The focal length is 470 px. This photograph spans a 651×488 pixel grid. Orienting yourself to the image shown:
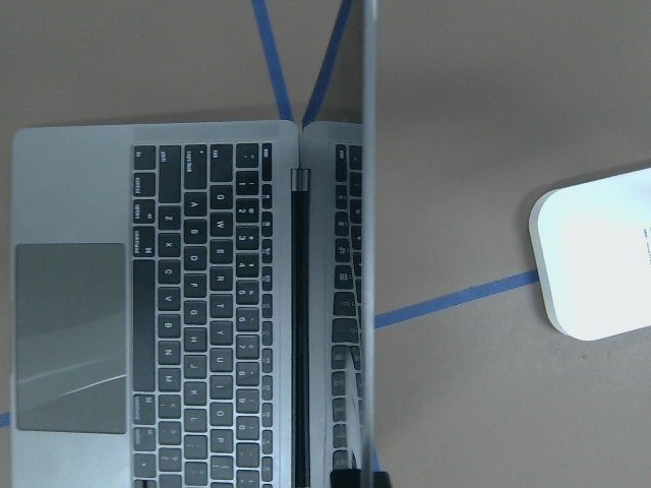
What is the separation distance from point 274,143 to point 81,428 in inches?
9.59

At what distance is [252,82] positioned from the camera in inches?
13.69

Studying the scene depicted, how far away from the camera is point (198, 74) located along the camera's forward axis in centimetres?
34.6

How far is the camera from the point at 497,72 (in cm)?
36.0

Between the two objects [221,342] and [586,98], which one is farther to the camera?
[586,98]

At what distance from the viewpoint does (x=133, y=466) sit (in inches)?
13.07

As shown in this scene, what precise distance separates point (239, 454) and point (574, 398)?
25.6cm

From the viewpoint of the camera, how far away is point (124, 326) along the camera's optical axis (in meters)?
0.334

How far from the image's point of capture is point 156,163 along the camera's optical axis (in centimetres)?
33.7

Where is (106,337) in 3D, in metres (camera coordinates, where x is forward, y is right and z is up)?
(0.334, -0.155, -0.065)

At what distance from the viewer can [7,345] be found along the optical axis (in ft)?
1.100

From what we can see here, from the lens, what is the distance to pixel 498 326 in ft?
1.175

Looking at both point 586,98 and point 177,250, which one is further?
point 586,98

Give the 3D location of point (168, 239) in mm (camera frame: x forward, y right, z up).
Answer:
(336, -112, 5)

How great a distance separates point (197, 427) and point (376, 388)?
0.131 metres

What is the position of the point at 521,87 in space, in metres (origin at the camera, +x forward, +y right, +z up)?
(0.361, 0.150, 0.121)

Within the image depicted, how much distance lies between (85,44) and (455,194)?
0.958ft

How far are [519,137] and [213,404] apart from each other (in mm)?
300

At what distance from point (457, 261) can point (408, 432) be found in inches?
5.25

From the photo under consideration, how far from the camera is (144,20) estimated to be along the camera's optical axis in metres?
0.344
